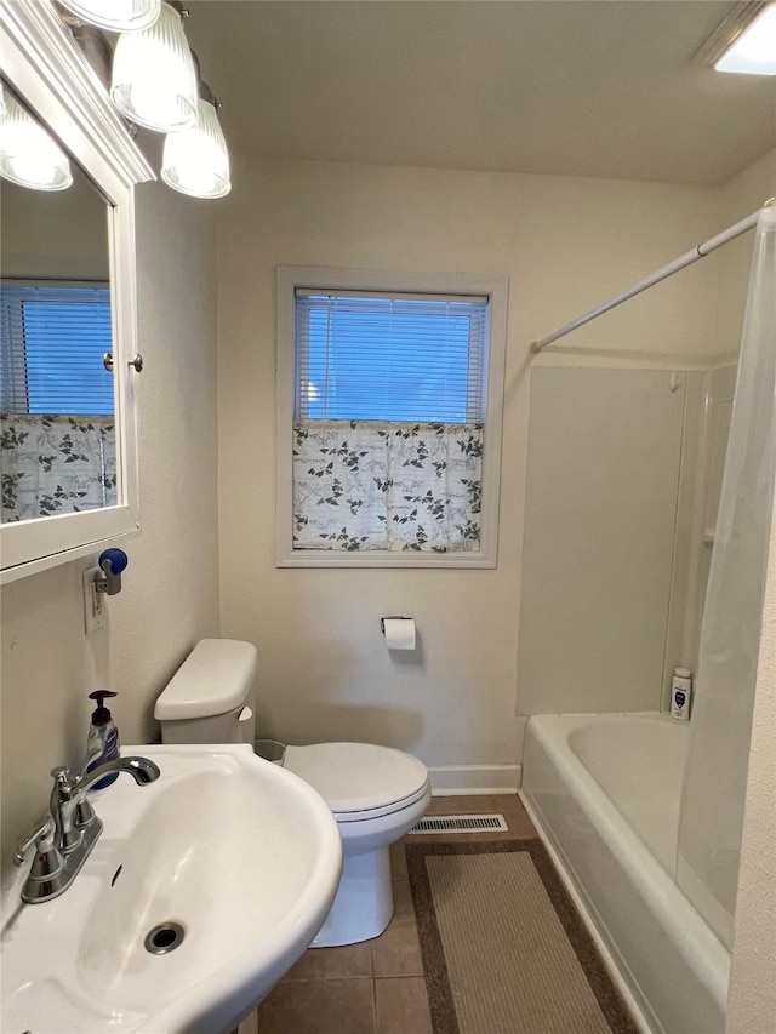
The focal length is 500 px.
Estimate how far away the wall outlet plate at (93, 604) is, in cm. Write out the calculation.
Edge pixels: (93, 566), (95, 632)
Actual size ≈ 12.0 cm
Size in pixels = √((95 - 93)² + (632 - 566)²) = 66 px
Depth = focal length × actual size / size in pixels = 500 × 12.0 / 66 = 90.9 cm
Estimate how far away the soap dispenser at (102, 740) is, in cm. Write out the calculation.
Edge pixels: (105, 690), (101, 790)
Actual size ≈ 17.3 cm
Size in pixels = √((105 - 101)² + (790 - 690)²) = 100 px
Depth = focal length × actual size / size in pixels = 500 × 17.3 / 100 = 86.5 cm
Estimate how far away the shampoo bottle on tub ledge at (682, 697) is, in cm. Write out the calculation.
Edge pixels: (683, 667), (679, 720)
Actual size ≈ 21.6 cm
Size in pixels = √((683 - 679)² + (720 - 667)²) = 53 px
Depth = focal length × actual size / size in pixels = 500 × 21.6 / 53 = 203.8 cm
